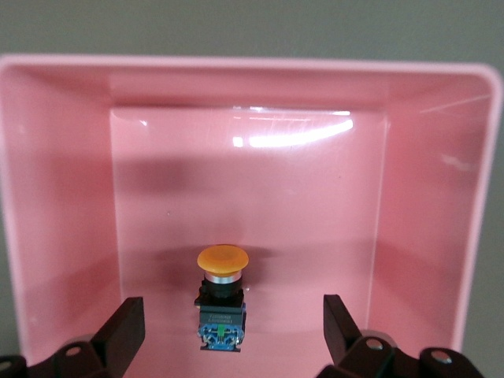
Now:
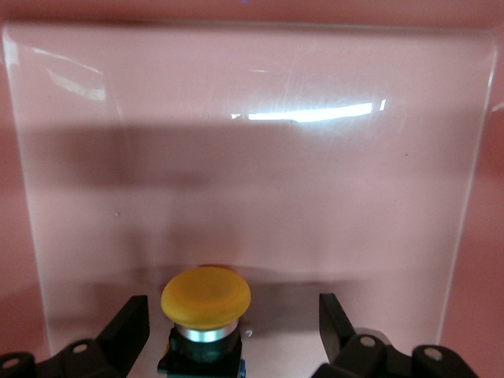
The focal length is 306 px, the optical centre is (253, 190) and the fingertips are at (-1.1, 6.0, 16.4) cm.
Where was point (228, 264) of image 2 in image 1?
[235, 243]
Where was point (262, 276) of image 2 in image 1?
[256, 251]
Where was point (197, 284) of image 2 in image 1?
[217, 254]
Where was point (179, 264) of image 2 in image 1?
[205, 244]
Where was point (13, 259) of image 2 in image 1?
[105, 237]
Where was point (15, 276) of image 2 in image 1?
[103, 248]
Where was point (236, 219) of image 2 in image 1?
[240, 216]
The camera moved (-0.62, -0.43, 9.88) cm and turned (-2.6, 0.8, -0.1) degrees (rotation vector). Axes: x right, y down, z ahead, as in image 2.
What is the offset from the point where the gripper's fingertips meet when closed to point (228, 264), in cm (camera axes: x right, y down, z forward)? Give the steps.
In image 1: (235, 243)
Lens distortion: small
With the camera's turn undone = (235, 243) rotated by (2.6, -0.8, 0.1) degrees = (231, 229)
Parallax in y = 229 - 264 = -35 px
Pixels from centre = 229 - 190 = 39 px
Depth = (focal length * move down - pixels from centre * move ahead) / parallax = (306 * (-0.43) - 39 * 9.88) / (-35) = (-131.58 - 385.32) / (-35) = -516.9 / (-35) = 14.8 cm
Right of the camera = (x - centre x) * depth / focal length = (228 - 253) * 14.8 / 306 = -1.2 cm
Down from the camera = (y - centre y) * depth / focal length = (264 - 190) * 14.8 / 306 = 3.6 cm
From the fingertips = (right, down, depth) - fingertips = (-1.2, 3.6, 14.8) - (-1.1, 6.0, 16.4) = (-0.1, -2.4, -1.6) cm
Between the fingers? no
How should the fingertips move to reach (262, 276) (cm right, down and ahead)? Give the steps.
In image 1: (256, 251)
Lens distortion: small
With the camera's turn undone = (256, 251) rotated by (2.6, -0.8, 0.1) degrees = (252, 237)
Parallax in y = 237 - 276 = -39 px
Pixels from centre = 237 - 190 = 47 px
Depth = (focal length * move down - pixels from centre * move ahead) / parallax = (306 * (-0.43) - 47 * 9.88) / (-39) = (-131.58 - 464.36) / (-39) = -595.94 / (-39) = 15.3 cm
Right of the camera = (x - centre x) * depth / focal length = (262 - 253) * 15.3 / 306 = 0.5 cm
Down from the camera = (y - centre y) * depth / focal length = (276 - 190) * 15.3 / 306 = 4.3 cm
From the fingertips = (right, down, depth) - fingertips = (0.5, 4.3, 15.3) - (-1.1, 6.0, 16.4) = (1.6, -1.7, -1.1) cm
Between the fingers? maybe
